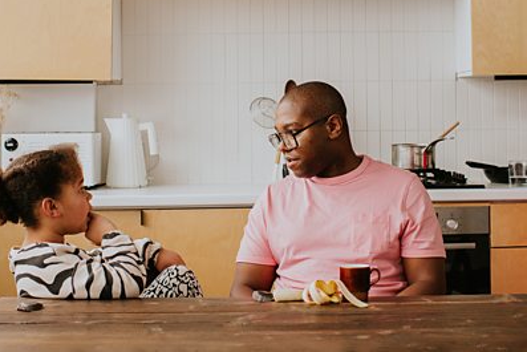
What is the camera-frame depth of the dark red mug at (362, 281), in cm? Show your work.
Edge pixels: (339, 278), (380, 278)
Real size parallel to the image plane ≈ 9.1 cm
Size in pixels = 380 - 339 = 41 px
Focal length ≈ 900 px
Depth = focal length * real size / size in pixels = 900 * 9.1 / 41 = 199.8 cm
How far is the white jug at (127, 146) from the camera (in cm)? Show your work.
Edge pixels: (126, 114), (126, 188)
Real size parallel to the image plane ≈ 32.9 cm
Size in pixels = 188 - 114 = 74 px
Depth = focal length * real size / size in pixels = 900 * 32.9 / 74 = 400.1 cm
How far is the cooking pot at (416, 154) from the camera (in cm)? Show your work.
Edge pixels: (391, 156), (435, 156)
Real size parallel to the image plane ≈ 19.2 cm
Size in pixels = 435 - 391 = 44 px
Depth = focal length * real size / size in pixels = 900 * 19.2 / 44 = 392.7 cm
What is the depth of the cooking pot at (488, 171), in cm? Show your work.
Edge pixels: (465, 164), (508, 171)
Real size parallel to the image plane ≈ 19.3 cm
Size in pixels = sqrt((508 - 465)^2 + (171 - 164)^2) = 44 px
Depth = focal length * real size / size in pixels = 900 * 19.3 / 44 = 394.8 cm
